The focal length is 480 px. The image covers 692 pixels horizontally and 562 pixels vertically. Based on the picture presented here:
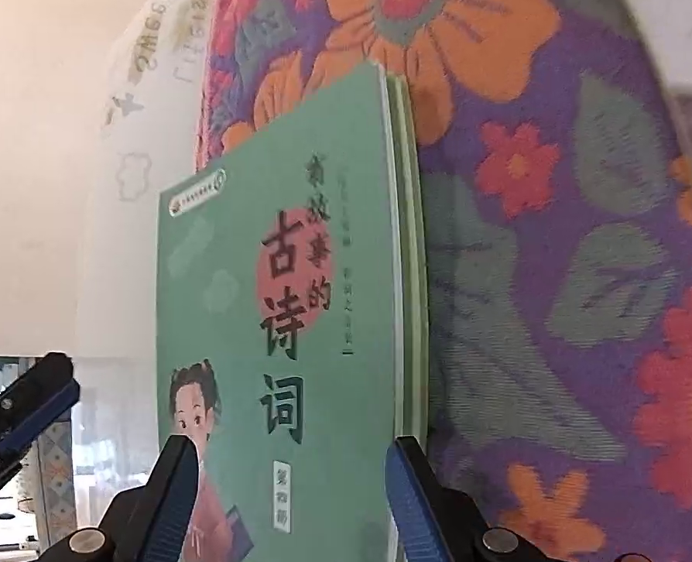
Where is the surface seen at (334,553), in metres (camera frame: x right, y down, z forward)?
(-0.002, 0.092, 0.144)

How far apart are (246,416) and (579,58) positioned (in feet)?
0.584

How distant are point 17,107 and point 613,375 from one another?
1552mm

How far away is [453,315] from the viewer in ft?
0.460

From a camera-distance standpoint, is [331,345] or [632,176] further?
[331,345]

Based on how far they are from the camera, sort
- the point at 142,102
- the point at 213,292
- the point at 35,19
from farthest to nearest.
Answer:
the point at 35,19, the point at 142,102, the point at 213,292

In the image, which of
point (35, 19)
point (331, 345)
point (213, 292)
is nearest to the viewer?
point (331, 345)

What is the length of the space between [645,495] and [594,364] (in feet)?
0.118

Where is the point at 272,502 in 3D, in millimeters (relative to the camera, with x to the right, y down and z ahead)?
(-27, 86, 170)

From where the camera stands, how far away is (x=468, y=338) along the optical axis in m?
0.135

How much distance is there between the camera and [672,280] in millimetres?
95

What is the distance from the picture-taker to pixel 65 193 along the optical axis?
3.945ft

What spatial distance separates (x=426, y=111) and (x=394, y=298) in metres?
0.066

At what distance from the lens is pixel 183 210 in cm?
24.3

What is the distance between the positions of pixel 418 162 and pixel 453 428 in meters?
0.086

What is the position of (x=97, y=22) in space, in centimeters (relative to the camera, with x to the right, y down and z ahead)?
(-79.3, -90.0, 126.5)

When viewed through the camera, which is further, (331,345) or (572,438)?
(331,345)

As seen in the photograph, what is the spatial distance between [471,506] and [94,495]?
18.82 inches

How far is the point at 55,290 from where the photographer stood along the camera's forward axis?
1.180 m

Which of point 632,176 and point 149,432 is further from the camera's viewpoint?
point 149,432

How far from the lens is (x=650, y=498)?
3.52 inches

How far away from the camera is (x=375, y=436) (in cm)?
13.9

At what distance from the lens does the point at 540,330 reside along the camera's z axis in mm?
119
